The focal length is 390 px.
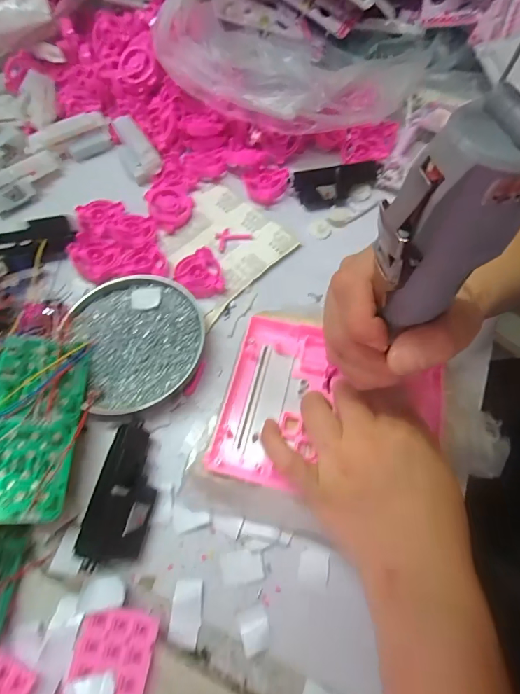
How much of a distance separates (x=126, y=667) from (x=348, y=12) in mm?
784

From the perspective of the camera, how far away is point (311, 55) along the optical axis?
497 mm

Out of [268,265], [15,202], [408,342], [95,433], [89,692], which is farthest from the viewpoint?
[15,202]

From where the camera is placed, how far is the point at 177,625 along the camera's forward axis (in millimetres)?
284

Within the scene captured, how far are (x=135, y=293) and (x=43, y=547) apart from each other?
0.726 ft

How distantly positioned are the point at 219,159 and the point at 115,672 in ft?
1.583

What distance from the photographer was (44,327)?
0.360 m

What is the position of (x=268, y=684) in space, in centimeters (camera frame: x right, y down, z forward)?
(0.5, 22.1, 27.4)

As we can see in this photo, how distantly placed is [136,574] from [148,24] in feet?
2.062

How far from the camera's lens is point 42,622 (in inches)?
11.09

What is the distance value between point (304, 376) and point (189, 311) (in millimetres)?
126

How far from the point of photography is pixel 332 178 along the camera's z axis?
434 millimetres

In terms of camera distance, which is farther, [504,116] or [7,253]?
[7,253]

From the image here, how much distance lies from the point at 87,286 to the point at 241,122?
259 mm

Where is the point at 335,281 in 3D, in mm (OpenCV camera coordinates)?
(37, -33, 192)

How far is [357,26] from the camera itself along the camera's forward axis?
56.2 centimetres

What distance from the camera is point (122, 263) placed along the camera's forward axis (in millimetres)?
404

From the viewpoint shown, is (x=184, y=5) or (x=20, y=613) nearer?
(x=20, y=613)

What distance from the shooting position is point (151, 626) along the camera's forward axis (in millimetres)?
271

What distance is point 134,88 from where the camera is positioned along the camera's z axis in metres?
0.498

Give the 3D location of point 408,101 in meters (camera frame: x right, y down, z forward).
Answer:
(0.194, -0.321, 0.499)

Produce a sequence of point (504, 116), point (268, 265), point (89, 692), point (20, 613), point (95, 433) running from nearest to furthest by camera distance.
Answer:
point (504, 116) → point (89, 692) → point (20, 613) → point (95, 433) → point (268, 265)

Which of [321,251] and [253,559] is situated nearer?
[253,559]
